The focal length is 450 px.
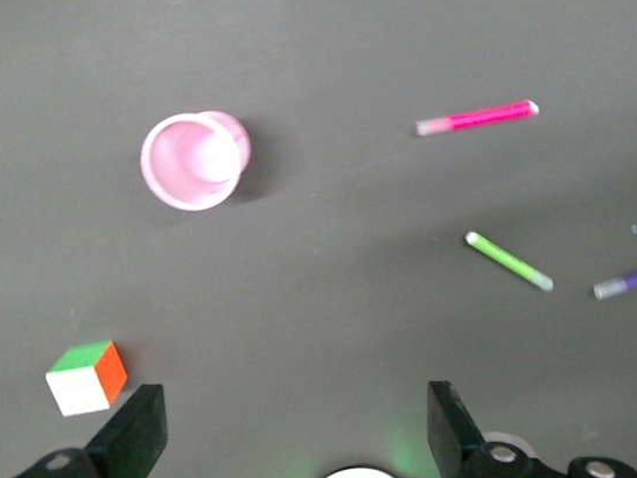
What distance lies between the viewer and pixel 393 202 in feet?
1.778

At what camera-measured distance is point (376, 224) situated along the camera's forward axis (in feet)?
1.807

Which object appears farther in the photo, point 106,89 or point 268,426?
point 268,426

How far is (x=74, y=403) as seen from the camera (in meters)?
0.558

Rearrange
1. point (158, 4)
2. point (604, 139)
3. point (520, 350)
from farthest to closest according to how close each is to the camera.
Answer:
1. point (520, 350)
2. point (604, 139)
3. point (158, 4)

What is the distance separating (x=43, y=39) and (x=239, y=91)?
0.687ft

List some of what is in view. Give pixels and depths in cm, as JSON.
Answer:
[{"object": "colour cube", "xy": [86, 377], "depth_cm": 54.7}]

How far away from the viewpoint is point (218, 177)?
1.723 feet

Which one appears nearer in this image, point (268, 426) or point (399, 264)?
point (399, 264)

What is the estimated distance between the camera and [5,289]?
57.1 centimetres

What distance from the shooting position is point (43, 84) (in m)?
0.493

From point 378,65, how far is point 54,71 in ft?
1.148

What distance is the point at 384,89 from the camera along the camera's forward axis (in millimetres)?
500

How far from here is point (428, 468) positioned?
0.678 meters

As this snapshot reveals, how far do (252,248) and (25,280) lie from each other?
0.289 meters

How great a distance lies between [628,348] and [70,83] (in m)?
0.779

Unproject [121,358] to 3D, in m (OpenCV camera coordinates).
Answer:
(-0.264, 0.160, 0.607)

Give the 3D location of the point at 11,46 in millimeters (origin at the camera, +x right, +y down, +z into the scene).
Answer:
(-324, -204, 480)
